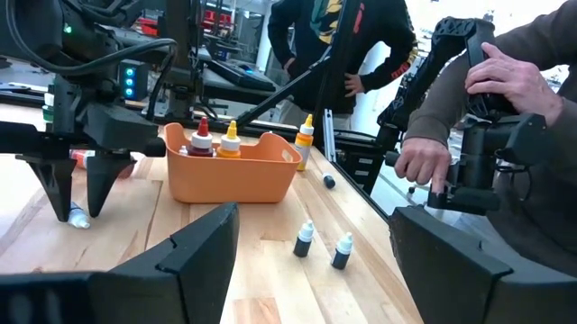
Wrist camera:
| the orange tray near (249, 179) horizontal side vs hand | left |
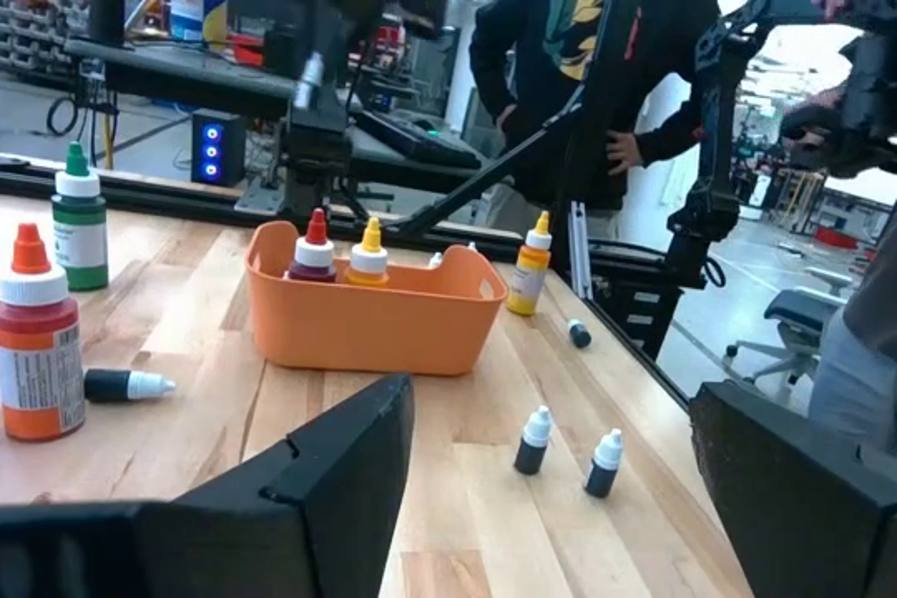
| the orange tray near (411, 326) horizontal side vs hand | left |
